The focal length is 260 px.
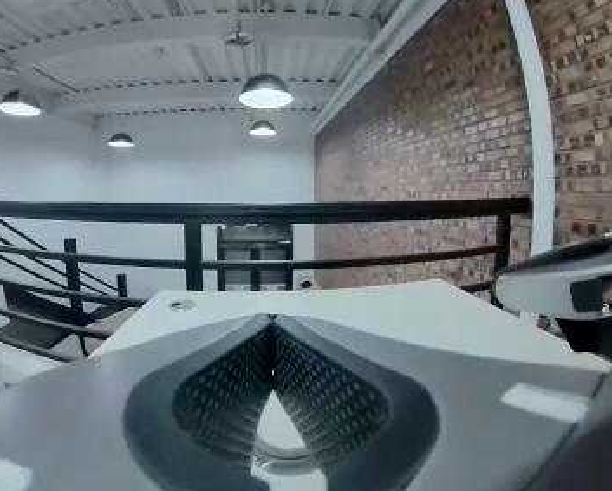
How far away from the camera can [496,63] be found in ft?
3.664

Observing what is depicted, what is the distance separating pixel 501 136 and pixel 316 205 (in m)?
1.184

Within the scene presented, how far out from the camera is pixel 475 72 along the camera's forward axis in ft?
4.214

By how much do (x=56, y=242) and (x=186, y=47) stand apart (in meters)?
3.991

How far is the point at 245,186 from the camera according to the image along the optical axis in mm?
5318

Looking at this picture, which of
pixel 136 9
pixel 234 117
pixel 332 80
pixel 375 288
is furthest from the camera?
pixel 234 117

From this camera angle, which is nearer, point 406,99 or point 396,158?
point 406,99

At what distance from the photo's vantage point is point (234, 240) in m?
5.999

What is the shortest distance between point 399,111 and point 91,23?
11.942ft

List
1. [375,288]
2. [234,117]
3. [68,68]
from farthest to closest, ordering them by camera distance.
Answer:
[234,117]
[68,68]
[375,288]

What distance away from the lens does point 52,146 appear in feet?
10.767

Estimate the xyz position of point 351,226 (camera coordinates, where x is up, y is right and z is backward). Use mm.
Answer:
(276, 680, -3971)

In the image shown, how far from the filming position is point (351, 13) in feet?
7.175

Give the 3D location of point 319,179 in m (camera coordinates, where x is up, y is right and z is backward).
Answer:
(1.410, 0.319, -5.554)

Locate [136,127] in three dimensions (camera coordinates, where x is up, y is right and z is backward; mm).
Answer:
(2477, -3721, -4582)

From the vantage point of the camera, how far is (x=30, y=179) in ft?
9.343

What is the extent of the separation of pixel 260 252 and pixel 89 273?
12.255ft

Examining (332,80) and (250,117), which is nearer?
(332,80)

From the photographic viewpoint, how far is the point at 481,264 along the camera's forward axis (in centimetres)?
155.7

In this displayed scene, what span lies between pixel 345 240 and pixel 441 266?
233.6 centimetres

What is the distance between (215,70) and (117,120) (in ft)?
9.774

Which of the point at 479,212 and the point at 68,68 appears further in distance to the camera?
the point at 68,68

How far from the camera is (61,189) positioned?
363.5cm
